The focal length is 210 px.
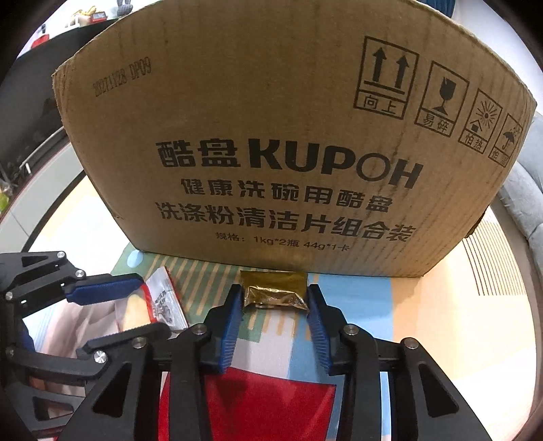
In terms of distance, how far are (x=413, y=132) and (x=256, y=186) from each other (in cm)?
6.2

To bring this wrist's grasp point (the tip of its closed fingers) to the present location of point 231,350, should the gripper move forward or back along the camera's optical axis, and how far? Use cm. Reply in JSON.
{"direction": "back", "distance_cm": 4.8}

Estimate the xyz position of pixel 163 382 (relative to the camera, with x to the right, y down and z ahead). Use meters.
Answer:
(-0.066, 0.089, 0.088)

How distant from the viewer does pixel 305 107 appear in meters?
0.05

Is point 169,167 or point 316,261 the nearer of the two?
point 169,167

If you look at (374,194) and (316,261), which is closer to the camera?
(374,194)

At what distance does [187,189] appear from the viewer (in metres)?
0.09

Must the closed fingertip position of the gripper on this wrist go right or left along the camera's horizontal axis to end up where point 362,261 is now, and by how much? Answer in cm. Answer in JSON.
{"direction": "right", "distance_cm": 5.2}

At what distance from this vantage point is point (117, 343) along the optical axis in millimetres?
72

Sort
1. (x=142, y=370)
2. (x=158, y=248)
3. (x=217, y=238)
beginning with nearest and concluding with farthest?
(x=142, y=370), (x=217, y=238), (x=158, y=248)

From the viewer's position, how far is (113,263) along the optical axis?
14.0 centimetres

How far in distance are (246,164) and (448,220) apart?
0.10 metres

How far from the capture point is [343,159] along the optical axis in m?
0.07

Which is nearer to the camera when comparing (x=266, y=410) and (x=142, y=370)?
(x=142, y=370)

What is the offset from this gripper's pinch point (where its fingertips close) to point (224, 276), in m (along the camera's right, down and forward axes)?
(-0.035, -0.008, 0.007)

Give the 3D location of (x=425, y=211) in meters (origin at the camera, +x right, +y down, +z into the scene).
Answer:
(0.070, -0.010, 0.078)

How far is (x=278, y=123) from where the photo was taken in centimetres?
5.9

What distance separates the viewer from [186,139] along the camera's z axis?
6.6cm

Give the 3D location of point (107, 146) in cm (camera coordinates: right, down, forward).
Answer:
(-7.7, -4.0, 6.7)

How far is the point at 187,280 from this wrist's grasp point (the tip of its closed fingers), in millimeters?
62

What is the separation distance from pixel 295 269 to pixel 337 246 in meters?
0.04

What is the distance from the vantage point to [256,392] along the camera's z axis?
0.09m

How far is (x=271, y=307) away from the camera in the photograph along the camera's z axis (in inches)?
4.81

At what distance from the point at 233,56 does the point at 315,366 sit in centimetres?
14.1

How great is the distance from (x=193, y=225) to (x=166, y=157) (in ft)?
0.14

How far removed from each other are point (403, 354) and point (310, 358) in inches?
2.24

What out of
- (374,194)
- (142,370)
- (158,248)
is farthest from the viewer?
(158,248)
